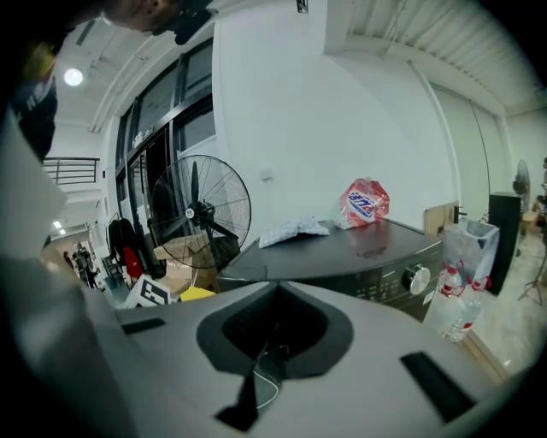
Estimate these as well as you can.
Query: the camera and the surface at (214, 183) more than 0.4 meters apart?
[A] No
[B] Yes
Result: B
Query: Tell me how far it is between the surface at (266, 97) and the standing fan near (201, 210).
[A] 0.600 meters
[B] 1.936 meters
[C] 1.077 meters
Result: C
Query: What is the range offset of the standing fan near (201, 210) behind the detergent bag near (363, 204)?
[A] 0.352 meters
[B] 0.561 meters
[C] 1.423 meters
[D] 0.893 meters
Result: A
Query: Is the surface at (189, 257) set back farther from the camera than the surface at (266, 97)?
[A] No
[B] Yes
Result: B
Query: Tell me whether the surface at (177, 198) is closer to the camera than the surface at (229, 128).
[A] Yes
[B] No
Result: B
